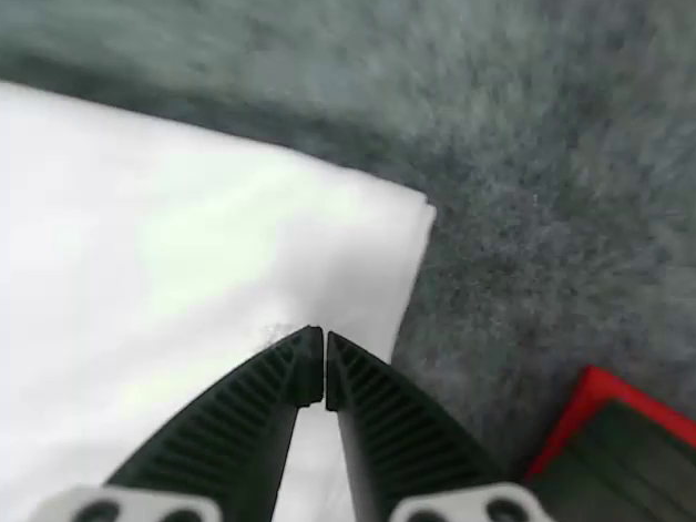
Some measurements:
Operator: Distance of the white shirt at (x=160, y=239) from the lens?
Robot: 13.6 centimetres.
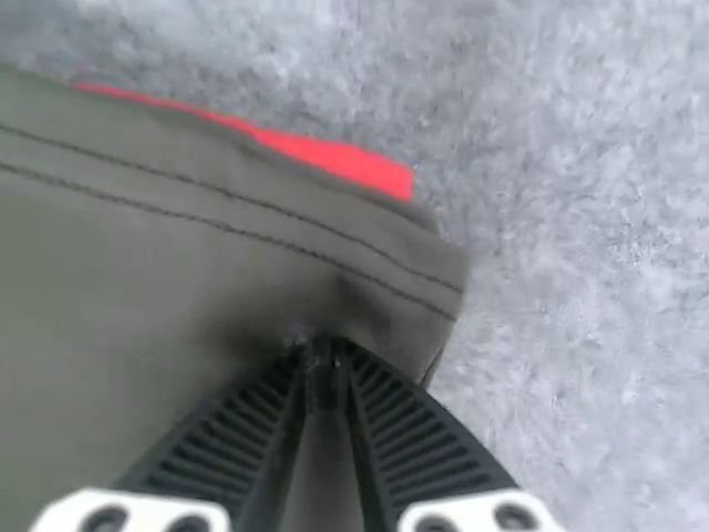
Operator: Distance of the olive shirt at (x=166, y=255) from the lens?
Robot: 12.4 centimetres.
